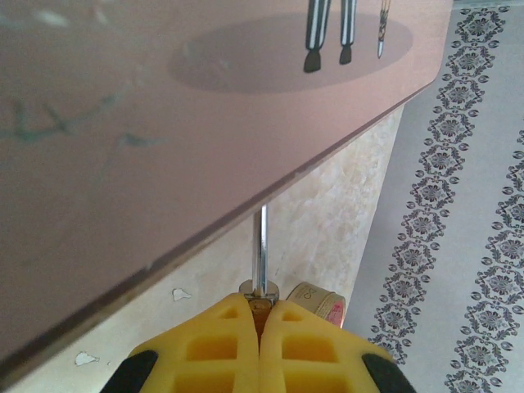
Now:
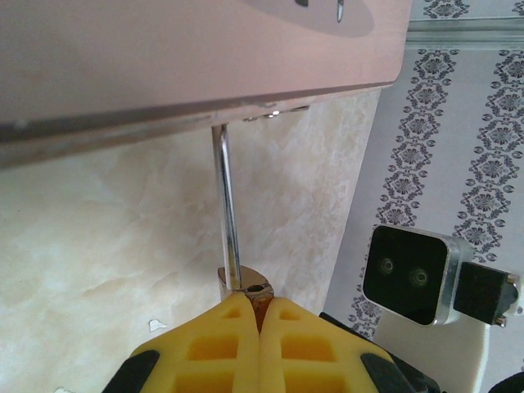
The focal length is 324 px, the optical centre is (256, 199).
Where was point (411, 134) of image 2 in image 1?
[441, 137]
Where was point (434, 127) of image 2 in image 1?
[467, 129]
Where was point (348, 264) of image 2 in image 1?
[372, 269]
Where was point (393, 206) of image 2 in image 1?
[420, 214]
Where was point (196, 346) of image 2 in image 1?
on the gripper
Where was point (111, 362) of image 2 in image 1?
[133, 331]
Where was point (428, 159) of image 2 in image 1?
[460, 164]
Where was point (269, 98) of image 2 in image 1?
moved
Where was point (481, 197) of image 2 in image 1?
[519, 207]
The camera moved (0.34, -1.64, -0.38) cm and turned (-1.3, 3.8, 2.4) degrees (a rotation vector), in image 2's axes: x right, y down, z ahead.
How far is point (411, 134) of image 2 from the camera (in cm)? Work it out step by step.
Same point in image 1: (441, 137)
Lens distortion: small
Without the rotation = (441, 137) rotated by (1.3, -3.8, -2.4) degrees = (412, 125)
Parallax in y = 125 - 134 = -9 px, too small to triangulate
Depth by eye ~ 61.6 cm
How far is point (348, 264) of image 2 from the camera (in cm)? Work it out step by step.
Same point in image 1: (372, 269)
Lens distortion: small
Without the rotation = (372, 269) rotated by (1.3, -3.8, -2.4) degrees = (350, 256)
Parallax in y = 256 - 264 = -8 px, too small to triangulate
Depth by eye ~ 62.8 cm
